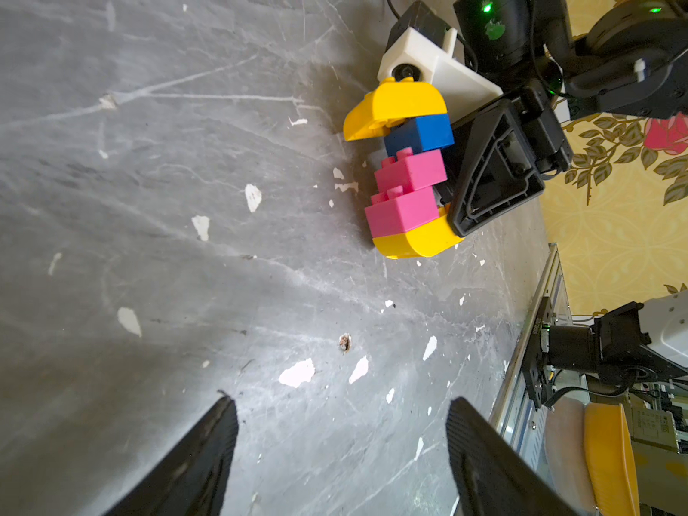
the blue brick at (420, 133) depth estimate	0.170 metres
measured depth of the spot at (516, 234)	0.469 metres
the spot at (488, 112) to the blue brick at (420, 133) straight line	0.060 metres
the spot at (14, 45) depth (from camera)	0.088 metres
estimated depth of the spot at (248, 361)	0.134 metres
